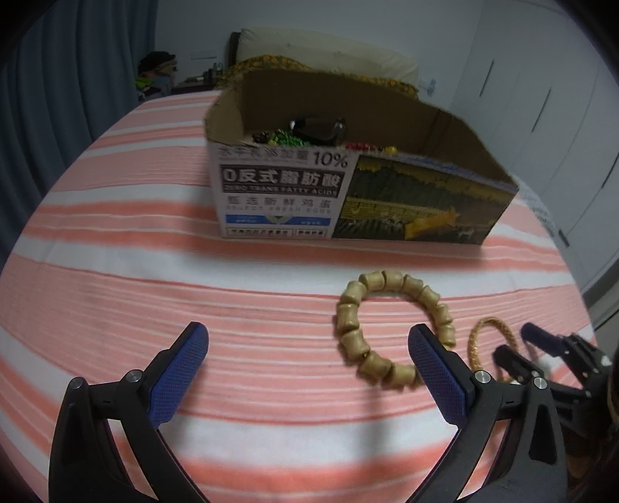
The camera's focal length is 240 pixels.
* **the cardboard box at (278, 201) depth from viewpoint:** 155 mm
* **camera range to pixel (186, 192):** 201 mm
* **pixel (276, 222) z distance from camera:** 170 mm
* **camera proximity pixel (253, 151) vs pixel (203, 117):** pixel (253, 151)
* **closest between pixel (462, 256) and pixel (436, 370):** pixel (436, 370)
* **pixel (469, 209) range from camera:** 176 mm
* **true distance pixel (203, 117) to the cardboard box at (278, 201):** 298 mm
